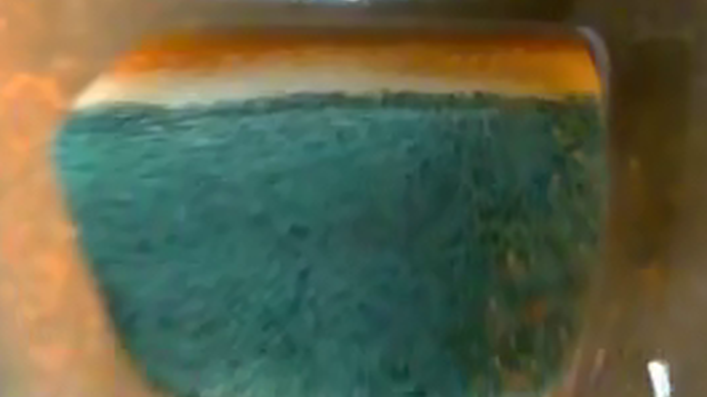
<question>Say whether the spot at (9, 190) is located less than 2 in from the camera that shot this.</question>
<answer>No.</answer>
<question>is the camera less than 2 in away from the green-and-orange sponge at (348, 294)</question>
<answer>No.</answer>
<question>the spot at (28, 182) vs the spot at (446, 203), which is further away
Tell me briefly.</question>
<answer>The spot at (28, 182) is deeper.</answer>
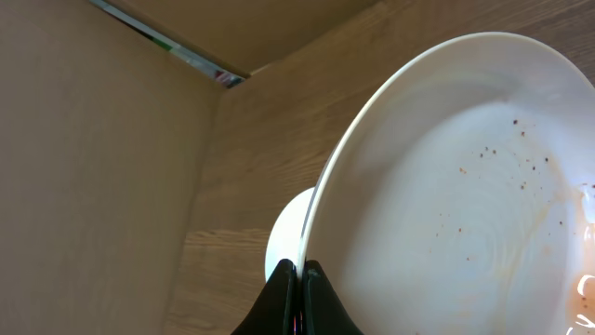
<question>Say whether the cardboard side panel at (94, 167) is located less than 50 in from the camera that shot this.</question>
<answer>Yes.</answer>
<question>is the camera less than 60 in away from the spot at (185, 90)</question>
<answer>Yes.</answer>
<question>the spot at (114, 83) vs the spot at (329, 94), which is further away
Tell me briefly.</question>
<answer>The spot at (114, 83) is deeper.</answer>
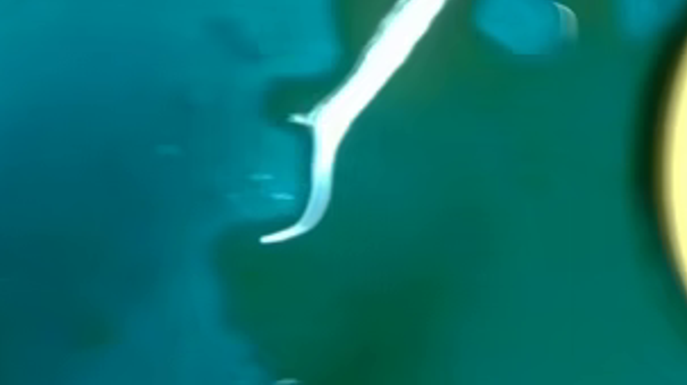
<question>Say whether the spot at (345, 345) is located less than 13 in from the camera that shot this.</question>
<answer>Yes.</answer>
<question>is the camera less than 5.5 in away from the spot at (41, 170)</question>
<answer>No.</answer>
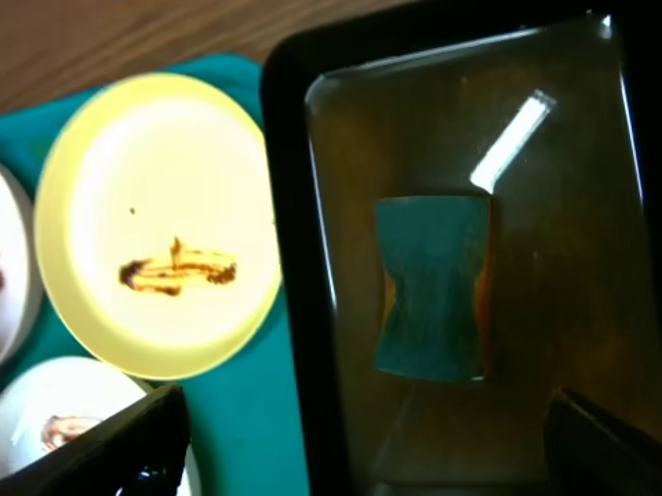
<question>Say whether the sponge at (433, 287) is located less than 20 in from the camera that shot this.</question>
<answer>Yes.</answer>
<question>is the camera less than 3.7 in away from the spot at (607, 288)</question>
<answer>No.</answer>
